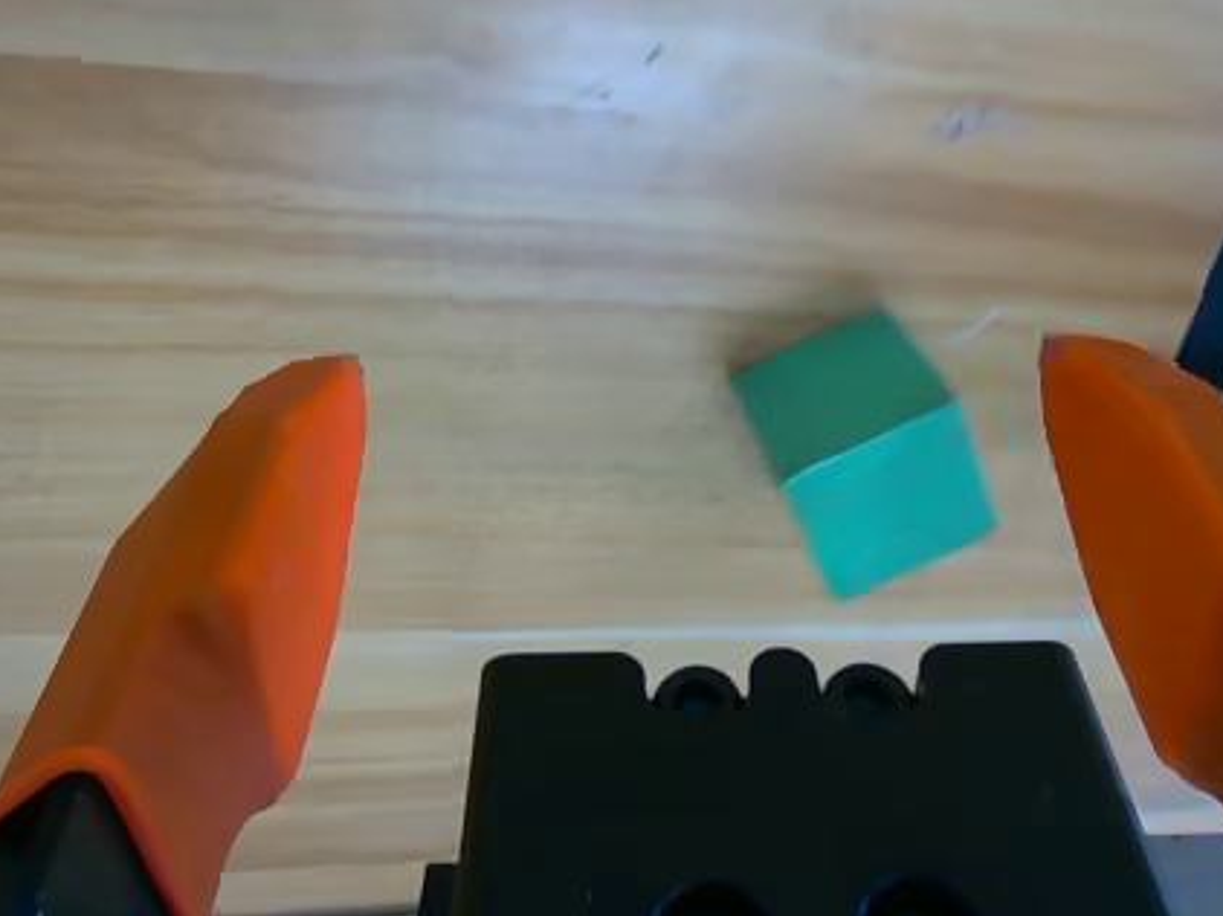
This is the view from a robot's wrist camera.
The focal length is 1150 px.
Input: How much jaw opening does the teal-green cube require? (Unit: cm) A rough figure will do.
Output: 4
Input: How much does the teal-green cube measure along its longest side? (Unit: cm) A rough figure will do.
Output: 6
